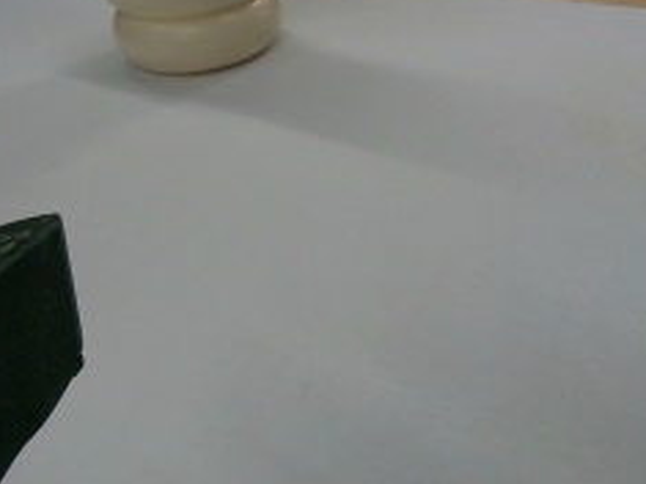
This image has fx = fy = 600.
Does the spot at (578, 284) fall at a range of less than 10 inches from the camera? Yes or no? yes
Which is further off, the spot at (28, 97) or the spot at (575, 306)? It's the spot at (28, 97).
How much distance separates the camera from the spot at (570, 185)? About 9 inches.
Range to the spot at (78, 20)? 18 inches, roughly.
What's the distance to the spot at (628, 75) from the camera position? The spot at (628, 75) sits about 12 inches away.
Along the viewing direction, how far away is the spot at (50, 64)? Maybe 15 inches.
